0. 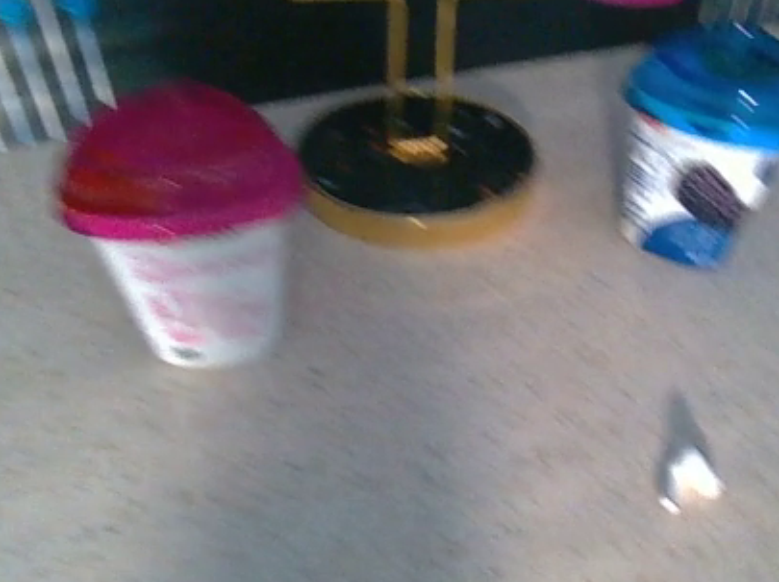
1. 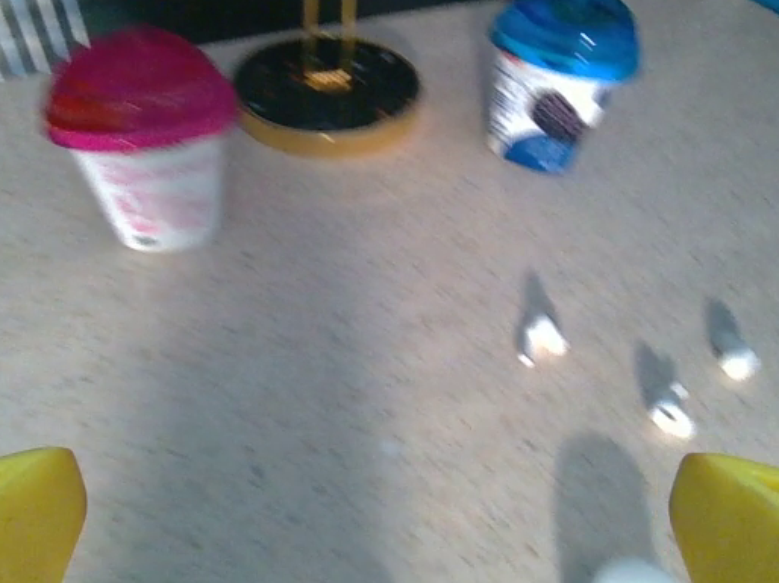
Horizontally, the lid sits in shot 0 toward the left.
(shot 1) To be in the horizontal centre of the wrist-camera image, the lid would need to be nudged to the right.
